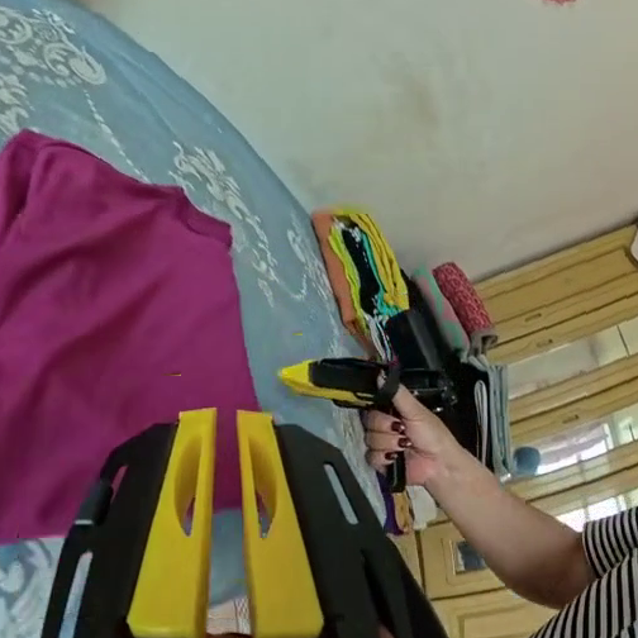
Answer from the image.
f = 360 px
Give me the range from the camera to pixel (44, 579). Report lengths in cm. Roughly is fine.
11 cm

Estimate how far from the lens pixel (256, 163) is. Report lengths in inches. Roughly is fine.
39 in

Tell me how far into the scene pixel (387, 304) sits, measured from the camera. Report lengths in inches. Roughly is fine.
40 in

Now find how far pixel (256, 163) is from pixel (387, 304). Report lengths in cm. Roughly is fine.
53 cm

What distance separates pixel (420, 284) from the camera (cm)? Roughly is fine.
159 cm

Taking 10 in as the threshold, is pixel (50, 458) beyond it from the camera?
no

